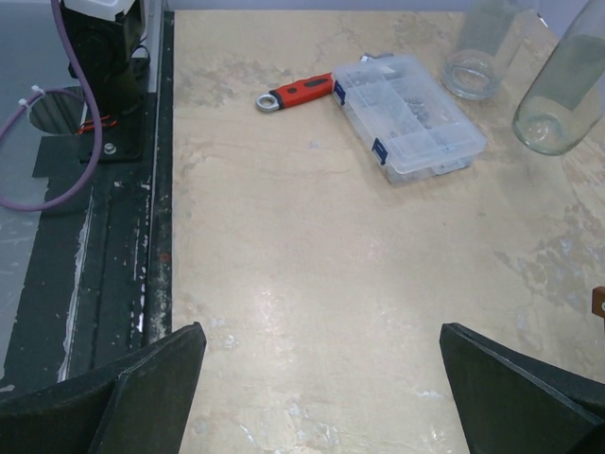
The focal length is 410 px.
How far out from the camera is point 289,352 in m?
0.393

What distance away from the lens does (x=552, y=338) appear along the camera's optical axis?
0.413 meters

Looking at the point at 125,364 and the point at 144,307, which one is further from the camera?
the point at 144,307

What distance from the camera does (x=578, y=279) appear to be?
45.6 centimetres

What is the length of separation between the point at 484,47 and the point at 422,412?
506mm

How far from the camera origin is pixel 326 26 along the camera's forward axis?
71.6 cm

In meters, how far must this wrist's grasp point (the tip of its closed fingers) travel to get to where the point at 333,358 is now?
0.262

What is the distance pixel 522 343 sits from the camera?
40.8cm

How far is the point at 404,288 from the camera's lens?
438 millimetres

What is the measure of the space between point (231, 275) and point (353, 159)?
0.741 feet

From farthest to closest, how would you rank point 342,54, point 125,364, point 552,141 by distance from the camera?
1. point 342,54
2. point 552,141
3. point 125,364

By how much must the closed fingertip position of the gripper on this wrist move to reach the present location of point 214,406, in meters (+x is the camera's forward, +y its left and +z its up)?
(0.218, 0.085, -0.120)

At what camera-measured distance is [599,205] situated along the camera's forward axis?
524mm

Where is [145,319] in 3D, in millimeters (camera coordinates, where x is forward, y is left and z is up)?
(403, 151, -89)

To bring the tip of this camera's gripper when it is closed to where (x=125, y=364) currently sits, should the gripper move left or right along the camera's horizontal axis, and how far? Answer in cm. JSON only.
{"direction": "left", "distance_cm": 5.0}

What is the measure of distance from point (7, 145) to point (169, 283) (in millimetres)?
277

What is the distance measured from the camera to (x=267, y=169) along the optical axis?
52.3 centimetres

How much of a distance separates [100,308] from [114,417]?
35.7 centimetres

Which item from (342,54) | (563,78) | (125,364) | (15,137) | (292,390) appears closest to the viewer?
(125,364)

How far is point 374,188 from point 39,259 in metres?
0.376

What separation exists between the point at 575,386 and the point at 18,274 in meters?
0.473

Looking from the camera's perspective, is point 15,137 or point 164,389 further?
point 15,137

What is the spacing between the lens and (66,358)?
37.3 cm

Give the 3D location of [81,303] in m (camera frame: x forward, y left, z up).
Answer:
(0.404, 0.211, -0.073)

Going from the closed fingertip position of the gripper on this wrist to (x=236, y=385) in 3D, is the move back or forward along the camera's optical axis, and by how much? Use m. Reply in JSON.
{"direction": "forward", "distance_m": 0.228}

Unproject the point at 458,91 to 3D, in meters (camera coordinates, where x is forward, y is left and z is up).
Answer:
(0.634, -0.247, 0.214)

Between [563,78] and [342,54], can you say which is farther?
[342,54]
